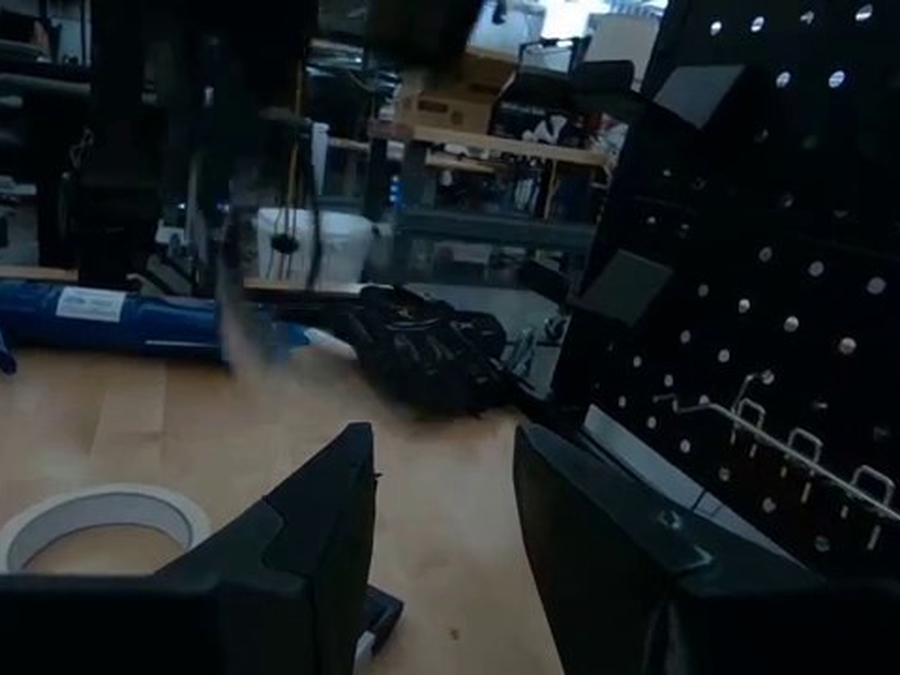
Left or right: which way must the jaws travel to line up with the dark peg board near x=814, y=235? right
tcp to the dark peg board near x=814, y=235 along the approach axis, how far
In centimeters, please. 22.7
